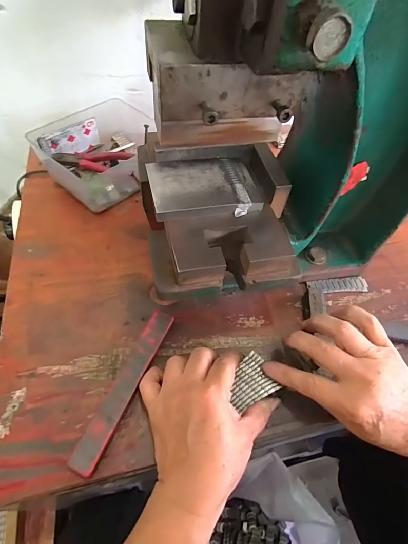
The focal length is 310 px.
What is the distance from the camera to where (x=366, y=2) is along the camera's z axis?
13.7 cm

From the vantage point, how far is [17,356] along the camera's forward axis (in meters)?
0.30

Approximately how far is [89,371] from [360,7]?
0.32 m

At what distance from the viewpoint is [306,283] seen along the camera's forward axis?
0.38 metres

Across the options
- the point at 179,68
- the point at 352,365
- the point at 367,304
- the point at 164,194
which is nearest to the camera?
the point at 179,68

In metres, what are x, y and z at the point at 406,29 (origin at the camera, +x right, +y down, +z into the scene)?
(0.149, -0.178, 0.230)

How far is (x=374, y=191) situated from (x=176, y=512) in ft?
1.16

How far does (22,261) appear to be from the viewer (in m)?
0.37

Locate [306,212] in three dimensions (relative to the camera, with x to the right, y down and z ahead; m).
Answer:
(0.104, -0.060, 0.318)

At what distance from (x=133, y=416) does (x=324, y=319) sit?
18.7 centimetres

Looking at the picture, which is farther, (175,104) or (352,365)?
(352,365)

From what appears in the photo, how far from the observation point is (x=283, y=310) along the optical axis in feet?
1.16

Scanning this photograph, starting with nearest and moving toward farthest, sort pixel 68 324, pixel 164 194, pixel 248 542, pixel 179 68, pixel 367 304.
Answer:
pixel 179 68, pixel 164 194, pixel 68 324, pixel 367 304, pixel 248 542

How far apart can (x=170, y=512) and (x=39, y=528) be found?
316 millimetres

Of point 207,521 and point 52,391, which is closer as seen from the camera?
point 207,521

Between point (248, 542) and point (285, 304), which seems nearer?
point (285, 304)

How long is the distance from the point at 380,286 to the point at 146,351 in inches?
11.44

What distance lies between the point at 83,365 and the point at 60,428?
0.06 metres

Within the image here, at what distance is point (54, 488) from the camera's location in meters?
0.24

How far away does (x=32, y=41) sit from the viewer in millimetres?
432

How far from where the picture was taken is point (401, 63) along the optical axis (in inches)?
9.88

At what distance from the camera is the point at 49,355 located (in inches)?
12.12

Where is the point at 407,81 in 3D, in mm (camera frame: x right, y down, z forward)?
(170, -160, 263)
